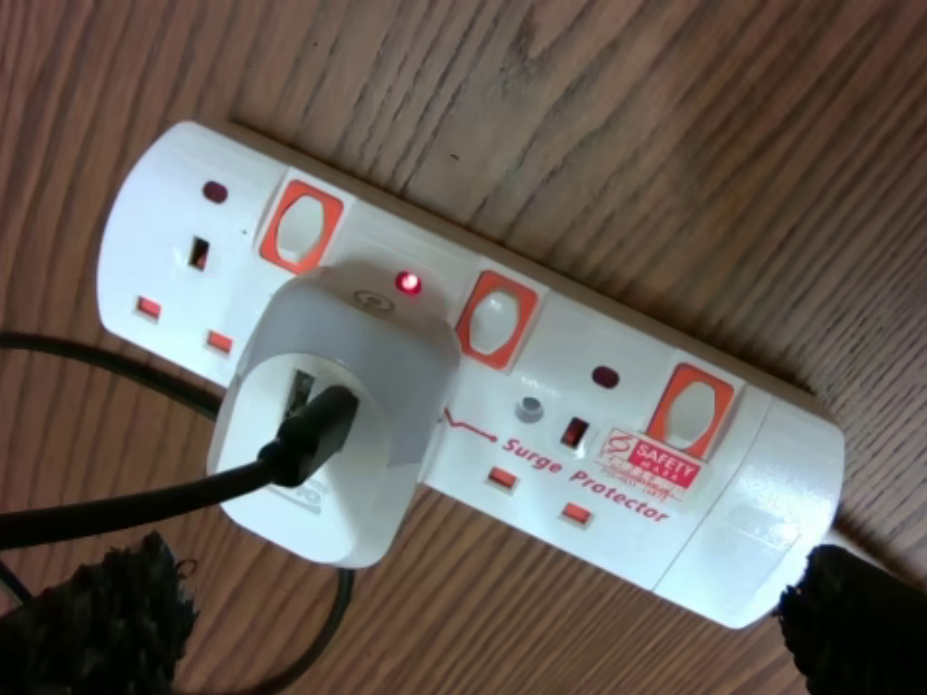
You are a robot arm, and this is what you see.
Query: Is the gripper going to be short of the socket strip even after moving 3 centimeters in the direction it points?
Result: yep
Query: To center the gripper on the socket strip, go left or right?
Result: right
